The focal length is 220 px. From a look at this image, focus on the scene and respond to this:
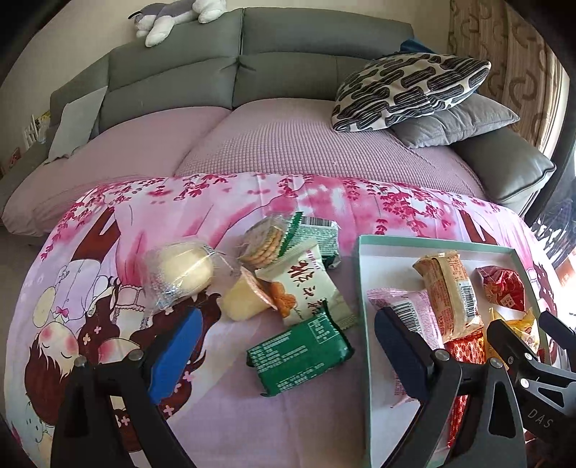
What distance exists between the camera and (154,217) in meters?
0.268

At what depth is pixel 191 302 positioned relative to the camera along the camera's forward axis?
199mm

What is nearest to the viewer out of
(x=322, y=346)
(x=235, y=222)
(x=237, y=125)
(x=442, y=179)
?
(x=322, y=346)

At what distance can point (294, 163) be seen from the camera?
36.6 cm

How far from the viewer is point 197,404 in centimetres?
13.9

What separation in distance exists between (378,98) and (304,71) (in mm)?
456

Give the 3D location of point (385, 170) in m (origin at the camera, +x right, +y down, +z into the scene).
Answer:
(0.180, -0.142, 0.360)

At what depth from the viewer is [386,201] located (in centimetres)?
29.6

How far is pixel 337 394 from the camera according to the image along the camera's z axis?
148 mm

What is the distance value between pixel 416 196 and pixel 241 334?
322 millimetres

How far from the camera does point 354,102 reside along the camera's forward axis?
0.404 meters

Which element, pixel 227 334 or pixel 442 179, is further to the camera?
pixel 442 179

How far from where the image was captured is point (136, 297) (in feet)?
0.644

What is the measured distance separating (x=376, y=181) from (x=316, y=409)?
0.331 m

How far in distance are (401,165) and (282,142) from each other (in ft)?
0.794

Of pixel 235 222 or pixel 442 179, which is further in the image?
pixel 442 179

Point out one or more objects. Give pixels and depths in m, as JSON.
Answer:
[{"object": "round bun", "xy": [183, 269], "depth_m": 0.169}, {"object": "pink cartoon-print cloth", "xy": [216, 201], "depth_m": 0.288}, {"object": "green pack", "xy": [298, 352], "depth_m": 0.149}, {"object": "jelly cup", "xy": [244, 298], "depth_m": 0.174}, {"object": "white-green pack", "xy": [305, 284], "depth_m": 0.188}, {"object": "grey sofa", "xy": [251, 71], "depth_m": 0.654}]

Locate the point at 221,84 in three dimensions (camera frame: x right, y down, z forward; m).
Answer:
(-0.265, -0.658, 0.682)
